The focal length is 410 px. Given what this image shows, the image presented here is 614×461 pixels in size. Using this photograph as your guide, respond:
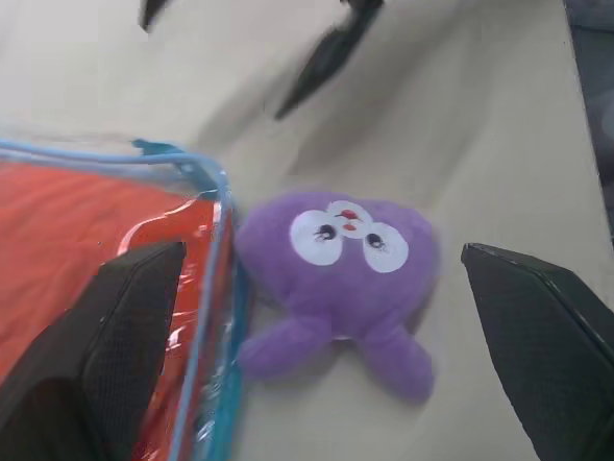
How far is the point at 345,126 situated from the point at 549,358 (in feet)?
0.61

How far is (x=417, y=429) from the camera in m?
0.17

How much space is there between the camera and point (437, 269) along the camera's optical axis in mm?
187

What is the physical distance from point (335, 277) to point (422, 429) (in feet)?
0.23

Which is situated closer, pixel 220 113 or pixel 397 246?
pixel 397 246

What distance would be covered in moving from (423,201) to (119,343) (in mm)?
170

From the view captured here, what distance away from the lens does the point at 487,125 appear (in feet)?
0.75

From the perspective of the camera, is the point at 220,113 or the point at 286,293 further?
the point at 220,113

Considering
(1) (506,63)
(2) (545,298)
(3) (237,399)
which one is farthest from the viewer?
(1) (506,63)

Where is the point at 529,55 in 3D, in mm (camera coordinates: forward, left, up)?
(248, -134, 106)

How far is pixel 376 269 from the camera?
179 millimetres

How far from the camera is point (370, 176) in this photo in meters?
0.22

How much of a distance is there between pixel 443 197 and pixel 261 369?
0.12m

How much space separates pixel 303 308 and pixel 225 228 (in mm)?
52

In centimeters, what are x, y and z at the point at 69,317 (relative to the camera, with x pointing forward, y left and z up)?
(6.3, 3.7, -1.4)

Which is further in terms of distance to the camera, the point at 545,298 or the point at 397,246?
the point at 397,246

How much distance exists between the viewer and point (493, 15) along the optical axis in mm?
264

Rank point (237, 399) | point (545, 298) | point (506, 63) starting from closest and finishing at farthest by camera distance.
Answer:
point (545, 298) → point (237, 399) → point (506, 63)

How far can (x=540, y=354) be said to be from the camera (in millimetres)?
72

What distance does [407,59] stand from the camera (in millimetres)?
254

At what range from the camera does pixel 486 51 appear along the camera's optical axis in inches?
9.93

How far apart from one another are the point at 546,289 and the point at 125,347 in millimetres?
72

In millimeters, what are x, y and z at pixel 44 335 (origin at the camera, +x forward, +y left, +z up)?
(61, 40, -16)
